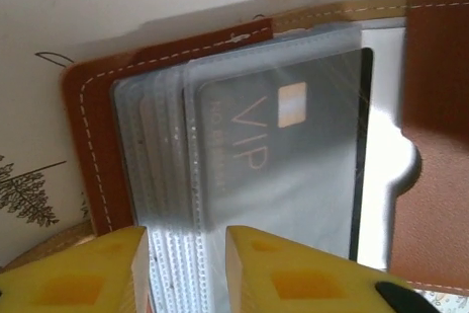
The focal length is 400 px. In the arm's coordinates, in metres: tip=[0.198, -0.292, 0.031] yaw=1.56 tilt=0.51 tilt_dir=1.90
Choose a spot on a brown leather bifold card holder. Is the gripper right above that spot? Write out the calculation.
Brown leather bifold card holder: pixel (447, 220)
Where the gripper would land: (170, 222)
Offset right in the picture ≈ 0.087 m
Offset up in the picture ≈ -0.014 m
Picture right, in the arm's axes = (cos(yaw), sin(yaw)) = (cos(1.56), sin(1.56)) = (0.011, 1.000)
Picture up, in the arm's axes = (-sin(yaw), cos(yaw)) = (-1.000, 0.011)
Move = offset right * picture right + offset up * picture up = 0.087 * (0.011, 1.000) + (-0.014) * (-1.000, 0.011) = (0.015, 0.087) m
Target = tip + move = (0.198, -0.292) + (0.015, 0.087) = (0.213, -0.205) m
Distance to move = sqrt(0.015^2 + 0.087^2) = 0.088 m
Lined up (within 0.02 m)? 0.088 >= 0.02, so no
